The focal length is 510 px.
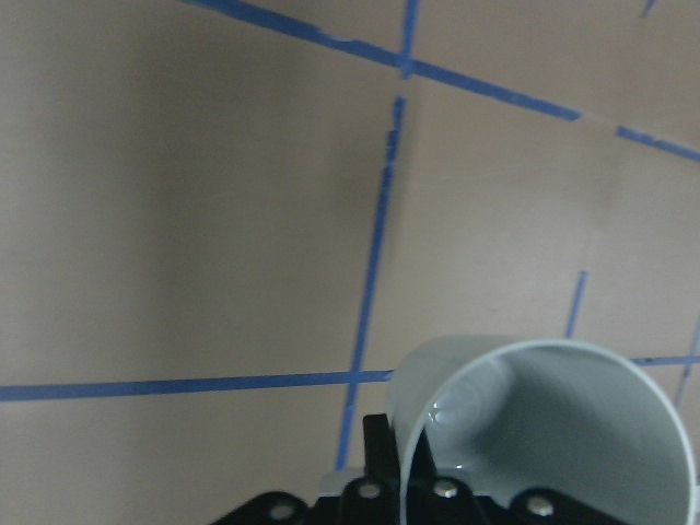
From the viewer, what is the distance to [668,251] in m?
0.56

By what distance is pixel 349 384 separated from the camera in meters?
0.40

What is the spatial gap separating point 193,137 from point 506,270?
0.934 feet

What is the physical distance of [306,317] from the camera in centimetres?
36.5

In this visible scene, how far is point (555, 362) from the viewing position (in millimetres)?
190

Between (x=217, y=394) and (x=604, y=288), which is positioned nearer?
(x=217, y=394)

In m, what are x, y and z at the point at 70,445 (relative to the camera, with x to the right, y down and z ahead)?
(-0.174, 0.112, 0.312)

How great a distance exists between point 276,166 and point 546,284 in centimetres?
28.8

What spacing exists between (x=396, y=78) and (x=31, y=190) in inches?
9.10

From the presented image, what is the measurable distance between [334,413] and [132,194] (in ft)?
0.73

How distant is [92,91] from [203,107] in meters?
0.06

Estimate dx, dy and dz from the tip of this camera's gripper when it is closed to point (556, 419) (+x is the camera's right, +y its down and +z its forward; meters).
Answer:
(0.063, 0.000, 0.029)

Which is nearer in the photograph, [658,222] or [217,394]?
[217,394]

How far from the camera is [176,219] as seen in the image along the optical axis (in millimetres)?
303

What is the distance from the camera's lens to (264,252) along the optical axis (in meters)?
0.34

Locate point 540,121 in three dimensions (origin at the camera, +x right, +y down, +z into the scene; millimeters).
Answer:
(154, -117, 417)

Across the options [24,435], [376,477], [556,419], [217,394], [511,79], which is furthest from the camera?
[511,79]

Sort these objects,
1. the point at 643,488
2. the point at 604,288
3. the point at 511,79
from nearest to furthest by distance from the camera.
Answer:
the point at 643,488 < the point at 511,79 < the point at 604,288

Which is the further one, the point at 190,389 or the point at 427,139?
the point at 427,139

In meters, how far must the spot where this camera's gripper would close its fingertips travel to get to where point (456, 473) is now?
0.06

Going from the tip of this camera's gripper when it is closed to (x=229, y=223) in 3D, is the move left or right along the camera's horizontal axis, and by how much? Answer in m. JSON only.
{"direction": "left", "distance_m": 0.090}

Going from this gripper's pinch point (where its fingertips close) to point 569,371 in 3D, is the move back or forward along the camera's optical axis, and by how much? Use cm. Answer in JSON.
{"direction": "forward", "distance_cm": 2.3}

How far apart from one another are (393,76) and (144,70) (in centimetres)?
15.8

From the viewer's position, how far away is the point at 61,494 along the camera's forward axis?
1.046 ft

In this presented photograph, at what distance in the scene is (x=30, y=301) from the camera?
0.917 feet

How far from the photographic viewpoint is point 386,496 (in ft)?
0.36

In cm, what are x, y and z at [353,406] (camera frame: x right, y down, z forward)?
(0.1, 11.4, 40.7)
